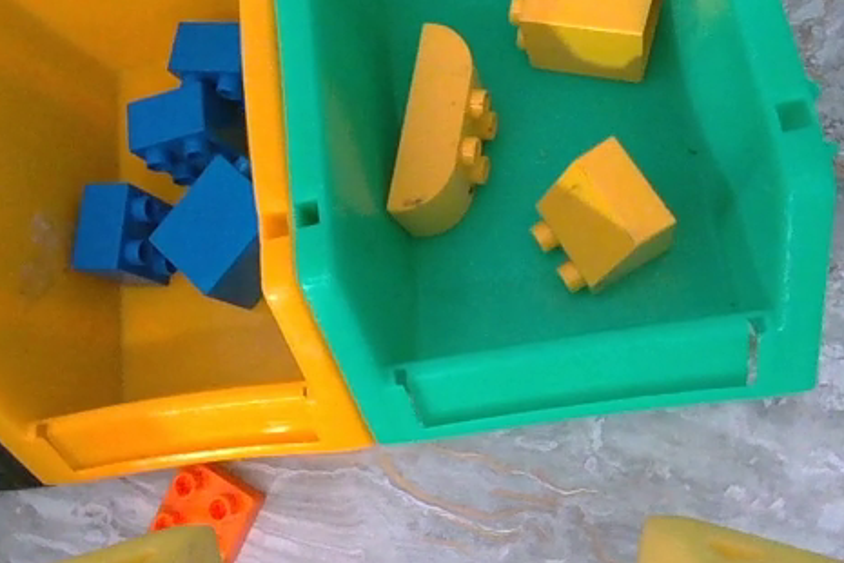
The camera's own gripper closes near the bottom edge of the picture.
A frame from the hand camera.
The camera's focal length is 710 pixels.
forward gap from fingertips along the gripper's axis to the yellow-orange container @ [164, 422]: 11.1 cm
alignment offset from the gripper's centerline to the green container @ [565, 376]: right: 3.8 cm, down: 3.1 cm
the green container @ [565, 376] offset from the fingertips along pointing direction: 9.2 cm
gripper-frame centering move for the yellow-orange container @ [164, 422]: left: 8.0 cm, down: 5.9 cm
